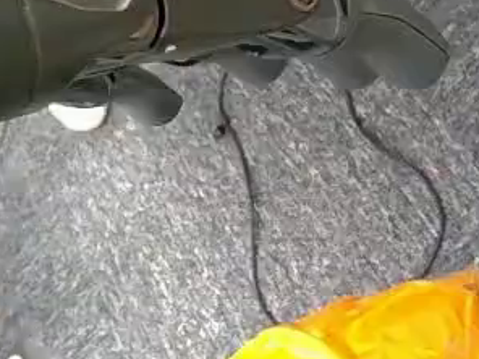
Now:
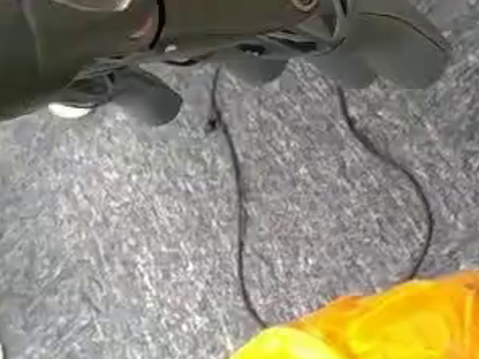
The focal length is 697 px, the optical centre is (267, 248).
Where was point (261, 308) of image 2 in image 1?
[277, 310]
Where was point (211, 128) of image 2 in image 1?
[220, 134]
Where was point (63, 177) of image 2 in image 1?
[77, 189]
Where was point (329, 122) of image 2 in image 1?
[337, 122]
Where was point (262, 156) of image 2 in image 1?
[273, 159]
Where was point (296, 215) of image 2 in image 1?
[309, 217]
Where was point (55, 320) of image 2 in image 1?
[75, 332]
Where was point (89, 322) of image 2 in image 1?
[108, 332]
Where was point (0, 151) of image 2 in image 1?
[15, 167]
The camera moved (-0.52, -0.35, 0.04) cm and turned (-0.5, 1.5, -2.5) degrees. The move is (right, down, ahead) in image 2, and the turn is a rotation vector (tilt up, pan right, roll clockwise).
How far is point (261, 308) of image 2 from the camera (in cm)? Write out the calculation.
In image 1: (277, 310)
Lens distortion: small
Without the rotation = (277, 310) rotated by (0.5, -1.5, 2.5) degrees = (256, 304)
Shift in x = 256 - 261 = -5 px, too small to triangulate
Depth by eye ≈ 79.0 cm
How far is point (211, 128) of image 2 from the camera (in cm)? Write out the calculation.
In image 1: (220, 134)
Lens distortion: small
Without the rotation = (220, 134) rotated by (0.5, -1.5, 2.5) degrees = (207, 125)
Shift in x = 207 - 211 = -4 px, too small to triangulate
Depth by eye ≈ 88.6 cm
